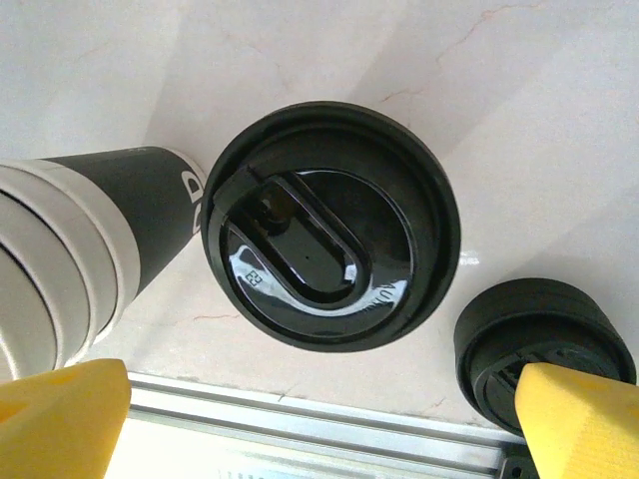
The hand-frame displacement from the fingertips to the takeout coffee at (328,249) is 0.1 in right, 0.7 in up and 1.4 in forward.
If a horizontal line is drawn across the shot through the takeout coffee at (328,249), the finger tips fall below it.
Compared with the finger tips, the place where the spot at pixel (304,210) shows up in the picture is higher.
